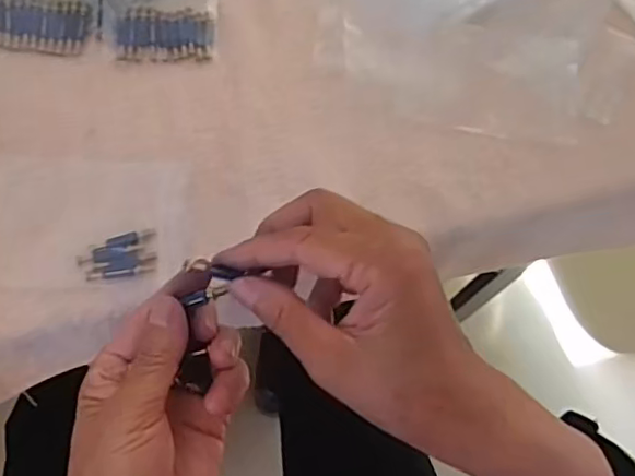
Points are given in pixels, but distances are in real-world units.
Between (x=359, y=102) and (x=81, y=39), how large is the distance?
7.69 inches

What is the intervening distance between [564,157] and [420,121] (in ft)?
0.316

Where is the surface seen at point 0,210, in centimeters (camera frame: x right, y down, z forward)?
(-19.0, -1.7, 38.4)

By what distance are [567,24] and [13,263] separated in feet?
1.316

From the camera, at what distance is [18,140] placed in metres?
0.402

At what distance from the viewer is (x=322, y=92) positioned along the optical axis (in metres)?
0.443

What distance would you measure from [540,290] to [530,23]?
86.9cm

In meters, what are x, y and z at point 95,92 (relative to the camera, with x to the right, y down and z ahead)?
(-0.148, -0.097, 0.427)

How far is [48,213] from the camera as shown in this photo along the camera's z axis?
38.7 centimetres

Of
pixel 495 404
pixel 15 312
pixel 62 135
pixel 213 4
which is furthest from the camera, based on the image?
pixel 213 4

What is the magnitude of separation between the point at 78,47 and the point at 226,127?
12.1cm

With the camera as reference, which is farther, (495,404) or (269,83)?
(269,83)

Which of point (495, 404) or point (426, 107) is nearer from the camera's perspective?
point (495, 404)

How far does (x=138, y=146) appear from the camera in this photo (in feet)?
1.347

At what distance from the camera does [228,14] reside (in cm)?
46.0

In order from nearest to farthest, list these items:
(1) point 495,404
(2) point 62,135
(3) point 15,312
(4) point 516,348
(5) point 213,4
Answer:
1. (1) point 495,404
2. (3) point 15,312
3. (2) point 62,135
4. (5) point 213,4
5. (4) point 516,348

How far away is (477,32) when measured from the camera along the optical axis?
46.8cm

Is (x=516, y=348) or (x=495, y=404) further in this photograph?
(x=516, y=348)

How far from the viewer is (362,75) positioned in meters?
0.450

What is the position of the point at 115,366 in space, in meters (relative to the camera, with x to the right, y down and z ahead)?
(-0.095, 0.060, 0.308)

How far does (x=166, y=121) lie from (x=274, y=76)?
80 millimetres

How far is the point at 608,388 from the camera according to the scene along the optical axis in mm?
1214

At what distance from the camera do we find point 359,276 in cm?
26.4
